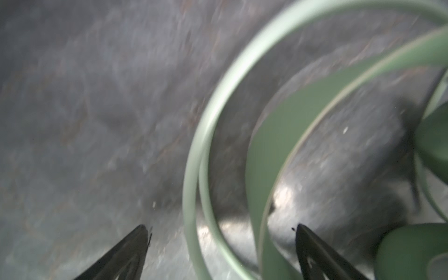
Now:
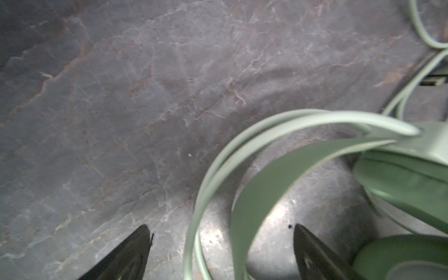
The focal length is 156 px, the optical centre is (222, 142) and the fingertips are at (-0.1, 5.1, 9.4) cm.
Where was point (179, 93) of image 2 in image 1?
[129, 132]
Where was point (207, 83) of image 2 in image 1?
[164, 114]
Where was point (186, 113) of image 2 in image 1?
[141, 156]
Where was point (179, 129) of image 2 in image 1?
[135, 177]
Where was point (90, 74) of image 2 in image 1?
[6, 125]
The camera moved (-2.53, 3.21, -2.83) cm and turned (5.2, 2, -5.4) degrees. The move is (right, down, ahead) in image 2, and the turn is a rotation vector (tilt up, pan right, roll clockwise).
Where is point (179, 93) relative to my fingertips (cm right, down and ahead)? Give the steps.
Same point in image 1: (129, 132)
Lens distortion: small
With the camera's turn undone = (129, 132) rotated by (-5.2, -2, 5.4) degrees = (123, 137)
Disparity in x = 123 - 179 = -56 px
Pixels from centre = 123 - 222 = -99 px
Depth = (focal length * move right - pixels from centre * move ahead) / disparity = (156 * (-2.53) - (-99) * (-2.83)) / (-56) = (-394.68 - 280.17) / (-56) = -674.85 / (-56) = 12.1 cm
Right of the camera ≈ -3.3 cm
Down from the camera ≈ -3.6 cm
Offset = (right, down, depth) - fingertips = (-3.3, -3.6, 12.1) - (-0.1, 5.1, 9.4) = (-3.2, -8.7, 2.7) cm
Between the fingers? no
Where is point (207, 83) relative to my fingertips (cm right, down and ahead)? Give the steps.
Same point in image 1: (164, 114)
Lens distortion: small
With the camera's turn undone = (164, 114) rotated by (-5.2, -2, 5.4) degrees = (161, 123)
Disparity in x = 161 - 207 = -46 px
Pixels from centre = 161 - 222 = -61 px
Depth = (focal length * move right - pixels from centre * move ahead) / disparity = (156 * (-2.53) - (-61) * (-2.83)) / (-46) = (-394.68 - 172.63) / (-46) = -567.31 / (-46) = 12.3 cm
Right of the camera ≈ -1.2 cm
Down from the camera ≈ -4.3 cm
Offset = (right, down, depth) - fingertips = (-1.2, -4.3, 12.3) - (-0.1, 5.1, 9.4) = (-1.1, -9.4, 2.9) cm
Between the fingers? no
